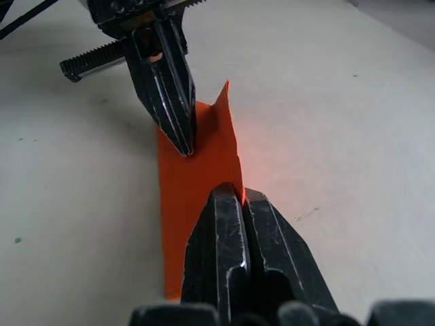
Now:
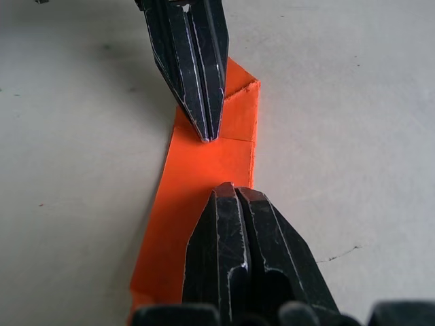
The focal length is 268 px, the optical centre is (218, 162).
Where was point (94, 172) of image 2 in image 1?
[100, 186]
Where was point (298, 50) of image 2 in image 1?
[249, 91]
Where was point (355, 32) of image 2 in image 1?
[290, 76]
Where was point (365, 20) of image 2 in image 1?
[296, 69]
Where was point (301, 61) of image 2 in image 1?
[252, 98]
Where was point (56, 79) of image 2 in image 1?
[63, 127]
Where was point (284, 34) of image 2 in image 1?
[237, 82]
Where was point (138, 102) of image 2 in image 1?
[131, 136]
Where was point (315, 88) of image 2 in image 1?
[264, 114]
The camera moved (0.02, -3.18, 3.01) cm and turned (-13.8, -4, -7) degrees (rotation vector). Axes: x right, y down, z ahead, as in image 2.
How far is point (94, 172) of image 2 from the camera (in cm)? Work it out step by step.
In image 1: (100, 186)
Lens distortion: small
Without the rotation = (100, 186) rotated by (13.8, 4, 7) degrees = (122, 108)
Shift in y = 108 - 172 = -64 px
Pixels from centre = 108 - 162 = -54 px
Depth = (focal length × move down - pixels from centre × move ahead) / shift = (268 × (-3.18) - (-54) × 3.01) / (-64) = (-852.24 - (-162.54)) / (-64) = -689.7 / (-64) = 10.8 cm
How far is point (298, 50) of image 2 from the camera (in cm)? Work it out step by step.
In image 1: (249, 91)
Lens distortion: small
Without the rotation = (249, 91) rotated by (13.8, 4, 7) degrees = (286, 21)
Shift in y = 21 - 50 = -29 px
Pixels from centre = 21 - 162 = -141 px
Depth = (focal length × move down - pixels from centre × move ahead) / shift = (268 × (-3.18) - (-141) × 3.01) / (-29) = (-852.24 - (-424.41)) / (-29) = -427.83 / (-29) = 14.8 cm
